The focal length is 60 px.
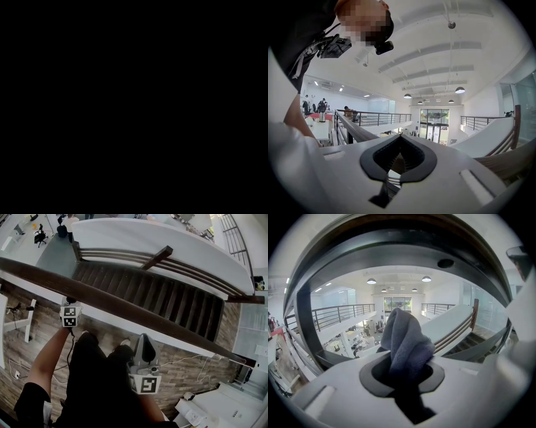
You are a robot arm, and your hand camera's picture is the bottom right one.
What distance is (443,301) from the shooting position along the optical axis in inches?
119.82

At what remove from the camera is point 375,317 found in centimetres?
644.9

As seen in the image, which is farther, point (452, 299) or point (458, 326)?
point (452, 299)

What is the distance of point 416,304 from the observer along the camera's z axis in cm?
639.0

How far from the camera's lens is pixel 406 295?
6.181 meters

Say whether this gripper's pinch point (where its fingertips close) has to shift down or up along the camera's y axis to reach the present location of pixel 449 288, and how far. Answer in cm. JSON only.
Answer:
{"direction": "up", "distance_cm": 165.2}

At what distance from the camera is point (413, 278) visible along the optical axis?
4419 mm

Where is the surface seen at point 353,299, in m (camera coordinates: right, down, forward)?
(-3.168, -1.421, 3.477)

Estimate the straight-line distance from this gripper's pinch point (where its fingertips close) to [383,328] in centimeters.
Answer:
690.7

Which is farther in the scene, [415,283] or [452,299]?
[415,283]

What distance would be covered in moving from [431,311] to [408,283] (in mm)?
3284

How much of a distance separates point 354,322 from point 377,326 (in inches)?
140.99

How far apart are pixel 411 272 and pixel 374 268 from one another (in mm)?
2242

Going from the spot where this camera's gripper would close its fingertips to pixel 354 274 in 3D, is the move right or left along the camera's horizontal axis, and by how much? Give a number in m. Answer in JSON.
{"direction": "left", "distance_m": 2.701}

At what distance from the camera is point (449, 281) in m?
2.345

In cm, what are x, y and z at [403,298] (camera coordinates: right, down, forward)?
(16.6, -235.3, 631.9)

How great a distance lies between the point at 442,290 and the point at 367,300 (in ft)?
18.300

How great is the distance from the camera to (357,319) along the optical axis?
336.1 centimetres

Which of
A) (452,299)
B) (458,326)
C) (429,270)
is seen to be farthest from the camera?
(429,270)

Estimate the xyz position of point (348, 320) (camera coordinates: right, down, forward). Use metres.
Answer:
(-2.626, -0.051, 2.573)

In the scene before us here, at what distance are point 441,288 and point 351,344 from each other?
5998mm

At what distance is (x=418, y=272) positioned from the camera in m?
3.447

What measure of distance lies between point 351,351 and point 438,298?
582.0 centimetres

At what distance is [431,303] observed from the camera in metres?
4.514

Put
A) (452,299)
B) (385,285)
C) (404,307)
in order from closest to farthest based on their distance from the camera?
1. (452,299)
2. (385,285)
3. (404,307)

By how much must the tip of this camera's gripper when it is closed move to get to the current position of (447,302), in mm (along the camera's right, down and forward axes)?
(2330, -1033, 2674)
